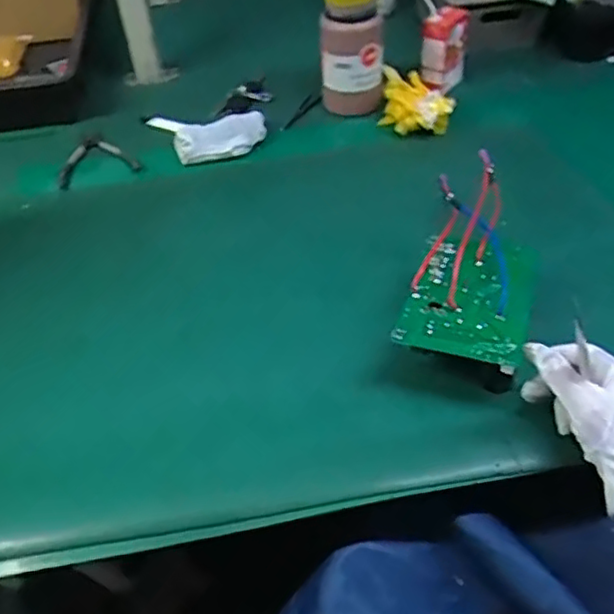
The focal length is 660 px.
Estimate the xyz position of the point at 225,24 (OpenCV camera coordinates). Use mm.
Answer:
(-137, -476, 1108)

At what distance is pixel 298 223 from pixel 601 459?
1.481ft

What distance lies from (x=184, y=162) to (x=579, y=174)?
500 millimetres

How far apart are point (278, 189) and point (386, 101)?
21.7 cm

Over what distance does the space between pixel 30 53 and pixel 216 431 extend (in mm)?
805

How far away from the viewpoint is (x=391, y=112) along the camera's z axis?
89.3cm

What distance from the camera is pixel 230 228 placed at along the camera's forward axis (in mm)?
853

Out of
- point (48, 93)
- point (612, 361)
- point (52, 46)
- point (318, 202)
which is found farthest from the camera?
point (52, 46)

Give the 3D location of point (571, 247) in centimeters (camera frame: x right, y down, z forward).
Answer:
(33.4, -7.5, 83.1)

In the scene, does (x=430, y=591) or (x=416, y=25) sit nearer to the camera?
(x=430, y=591)

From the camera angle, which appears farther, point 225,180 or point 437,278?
point 225,180

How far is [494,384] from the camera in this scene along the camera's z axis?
598mm

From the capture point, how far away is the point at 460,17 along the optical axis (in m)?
0.881

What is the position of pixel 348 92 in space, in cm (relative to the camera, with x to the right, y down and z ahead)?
(5.9, -30.7, 94.2)

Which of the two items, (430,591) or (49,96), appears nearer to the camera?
(430,591)

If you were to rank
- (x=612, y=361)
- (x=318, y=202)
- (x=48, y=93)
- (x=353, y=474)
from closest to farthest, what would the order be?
1. (x=612, y=361)
2. (x=353, y=474)
3. (x=318, y=202)
4. (x=48, y=93)

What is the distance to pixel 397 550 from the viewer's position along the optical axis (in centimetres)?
55.3

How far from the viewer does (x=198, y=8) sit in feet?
3.838

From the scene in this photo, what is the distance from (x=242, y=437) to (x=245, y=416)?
0.075 ft

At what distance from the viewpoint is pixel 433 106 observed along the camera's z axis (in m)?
0.861

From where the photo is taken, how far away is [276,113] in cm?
104.1

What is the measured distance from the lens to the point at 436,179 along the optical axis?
830mm

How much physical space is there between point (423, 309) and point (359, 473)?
161mm
